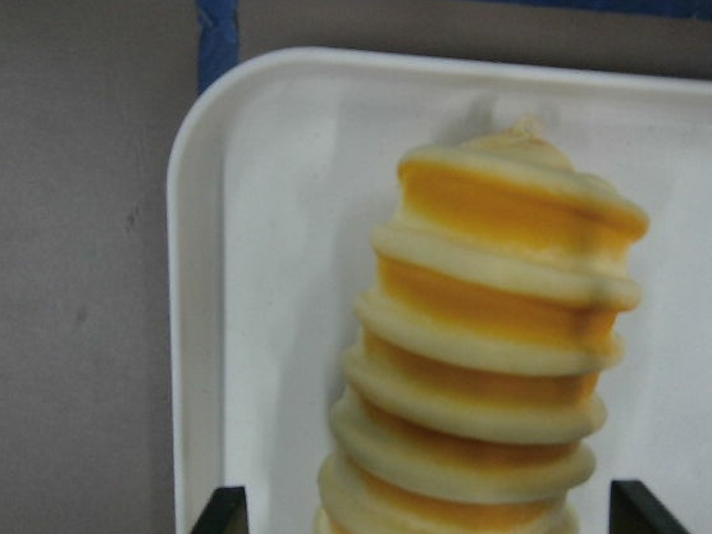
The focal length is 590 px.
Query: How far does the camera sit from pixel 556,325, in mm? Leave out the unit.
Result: 120
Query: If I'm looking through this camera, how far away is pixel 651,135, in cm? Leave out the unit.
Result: 14.9
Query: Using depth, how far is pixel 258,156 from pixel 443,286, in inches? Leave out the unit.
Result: 2.4
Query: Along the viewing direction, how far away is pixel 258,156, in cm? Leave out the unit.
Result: 15.2
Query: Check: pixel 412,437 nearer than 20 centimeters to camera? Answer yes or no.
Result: Yes
